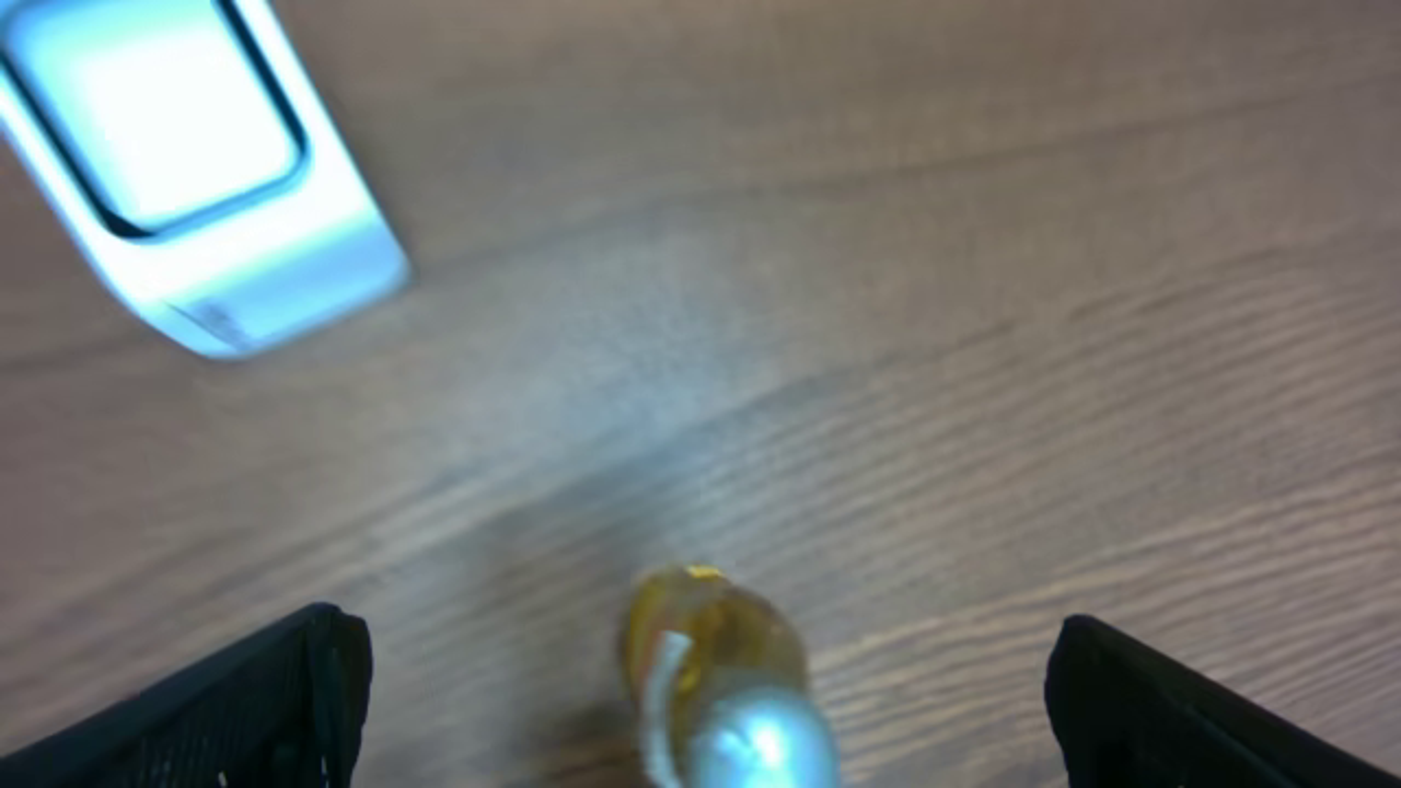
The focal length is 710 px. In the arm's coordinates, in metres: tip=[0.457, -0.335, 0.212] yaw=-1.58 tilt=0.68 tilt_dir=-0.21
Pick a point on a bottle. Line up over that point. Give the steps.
Bottle: pixel (732, 732)
Spot straight below the gripper: (618, 576)
Error right in the picture ≈ 0.015 m
Error up in the picture ≈ -0.024 m
Picture right, in the arm's axes = (cos(yaw), sin(yaw)) = (cos(-1.58), sin(-1.58)) = (-0.009, -1.000)
Picture up, in the arm's axes = (-sin(yaw), cos(yaw)) = (1.000, -0.009)
Move = error right × picture right + error up × picture up = 0.015 × (-0.009, -1.000) + (-0.024) × (1.000, -0.009) = (-0.024, -0.015) m
New position = tip + move = (0.457, -0.335) + (-0.024, -0.015) = (0.433, -0.350) m
Length of the move = √((-0.024)² + (-0.015)²) = 0.028 m
Lined up already (within 0.02 m)? 0.028 ≥ 0.02, so no
